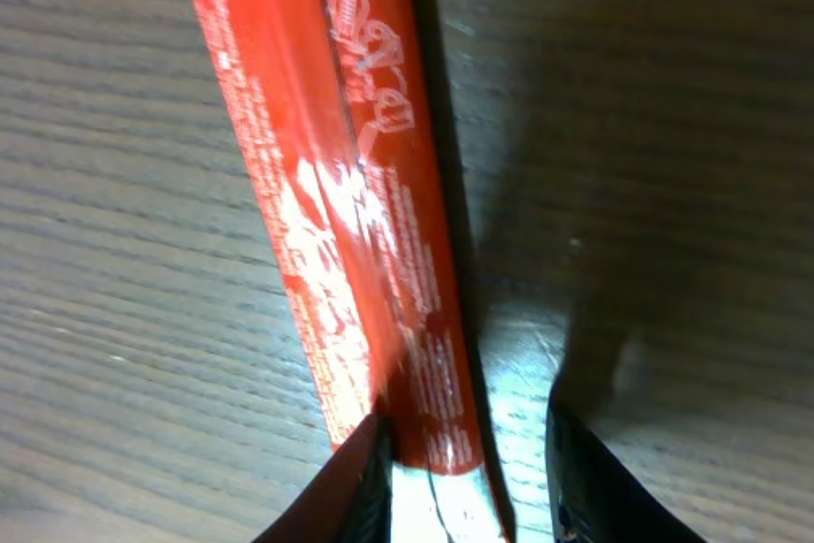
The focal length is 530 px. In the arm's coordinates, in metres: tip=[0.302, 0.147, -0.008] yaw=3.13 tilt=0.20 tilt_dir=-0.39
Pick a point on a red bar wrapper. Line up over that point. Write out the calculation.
Red bar wrapper: at (312, 44)
Going straight down, the gripper lands at: (456, 451)
Gap right in the image ≈ -0.019 m
Gap up in the image ≈ 0.068 m
Image right, in the arm's axes = (cos(yaw), sin(yaw)) = (cos(3.13), sin(3.13)) = (-1.000, 0.012)
Image up, in the arm's axes = (-sin(yaw), cos(yaw)) = (-0.012, -1.000)
Move = gap right × image right + gap up × image up = -0.019 × (-1.000, 0.012) + 0.068 × (-0.012, -1.000) = (0.018, -0.068) m
New position = tip + move = (0.302, 0.147) + (0.018, -0.068) = (0.320, 0.079) m
Distance to move = √(0.018² + (-0.068)²) = 0.070 m
Lined up before moving (within 0.02 m)? 0.070 ≥ 0.02, so no
